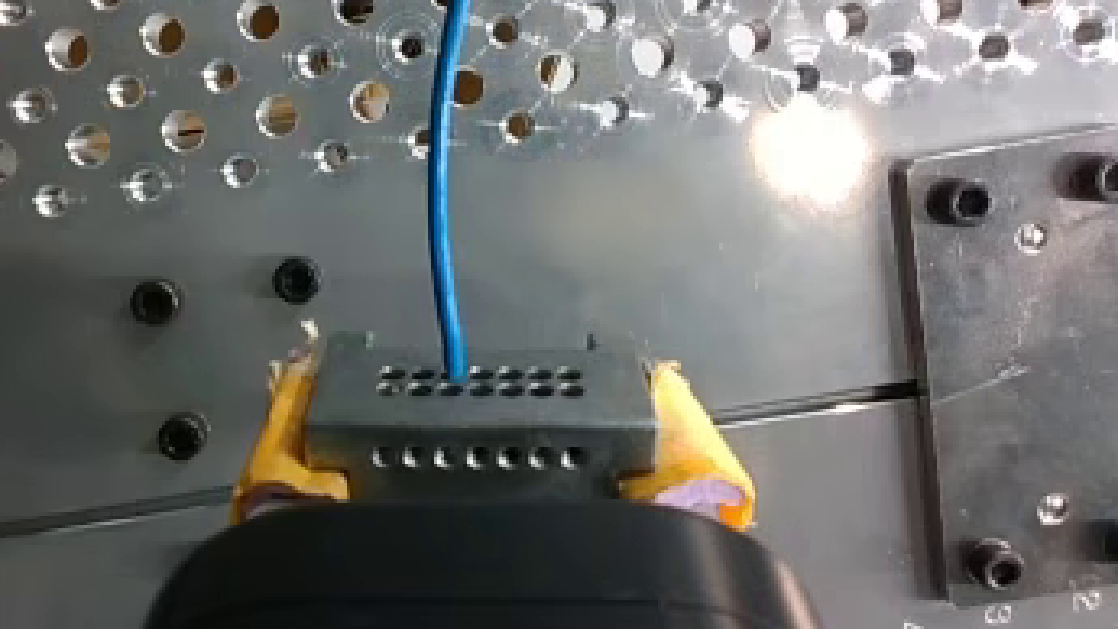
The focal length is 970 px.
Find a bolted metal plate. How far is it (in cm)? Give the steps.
Position in the image: (1025, 286)
Edges: (1016, 144), (1065, 589)
Span in the image = √((1065 − 1016)² + (589 − 144)²) = 448 px
True span ≈ 9.9 cm
Distance = focal length × true span / span in the image = 970 × 9.9 / 448 = 21.4 cm
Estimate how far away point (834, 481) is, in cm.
21.7
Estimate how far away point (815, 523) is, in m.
0.218
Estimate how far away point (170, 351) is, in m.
0.212
